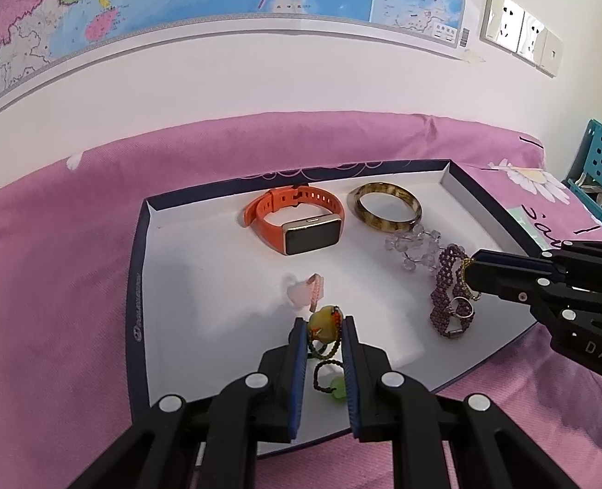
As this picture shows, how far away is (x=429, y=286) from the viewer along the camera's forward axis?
185 millimetres

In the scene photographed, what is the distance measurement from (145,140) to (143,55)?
9.2 centimetres

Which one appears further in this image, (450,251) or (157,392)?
(450,251)

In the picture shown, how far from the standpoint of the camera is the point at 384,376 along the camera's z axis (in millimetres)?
77

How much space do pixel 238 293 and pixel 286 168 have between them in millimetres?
180

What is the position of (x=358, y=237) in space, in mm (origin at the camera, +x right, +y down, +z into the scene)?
(45, -5, 216)

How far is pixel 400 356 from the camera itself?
0.149 m

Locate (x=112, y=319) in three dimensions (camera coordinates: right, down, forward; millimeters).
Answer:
(-128, 49, 156)

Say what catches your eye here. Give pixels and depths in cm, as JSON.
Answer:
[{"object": "tray", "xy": [135, 307], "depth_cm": 13.6}, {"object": "yellow bead charm", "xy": [326, 321], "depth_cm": 12.1}]

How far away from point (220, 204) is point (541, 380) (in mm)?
280

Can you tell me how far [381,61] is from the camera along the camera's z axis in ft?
0.894

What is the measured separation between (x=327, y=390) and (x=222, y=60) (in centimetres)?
29.2

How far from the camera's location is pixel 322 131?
0.978ft

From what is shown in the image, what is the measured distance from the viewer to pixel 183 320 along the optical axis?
0.159 m

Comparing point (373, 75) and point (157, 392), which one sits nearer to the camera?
point (157, 392)

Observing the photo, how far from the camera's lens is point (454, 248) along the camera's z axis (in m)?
0.182

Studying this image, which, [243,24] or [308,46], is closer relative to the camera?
[243,24]

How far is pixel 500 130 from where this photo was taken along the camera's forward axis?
1.227ft
